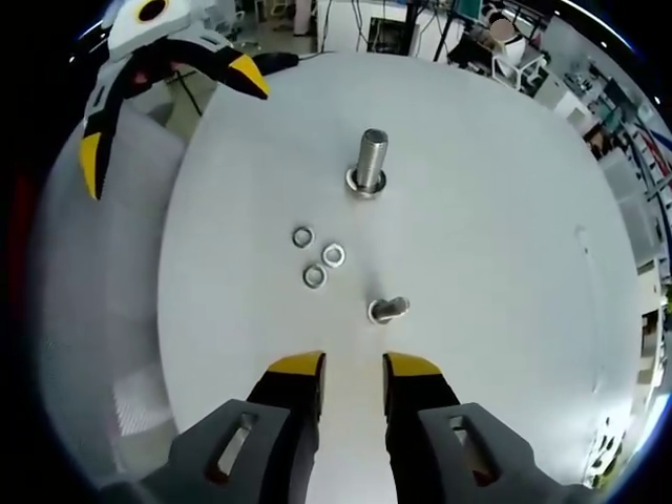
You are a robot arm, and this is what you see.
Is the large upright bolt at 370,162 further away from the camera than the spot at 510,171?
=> no
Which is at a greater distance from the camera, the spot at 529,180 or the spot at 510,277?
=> spot at 529,180
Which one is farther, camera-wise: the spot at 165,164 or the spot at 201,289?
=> spot at 165,164
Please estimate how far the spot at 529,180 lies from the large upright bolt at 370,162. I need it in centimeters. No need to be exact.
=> 27
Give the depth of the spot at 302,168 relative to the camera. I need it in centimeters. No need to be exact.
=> 21
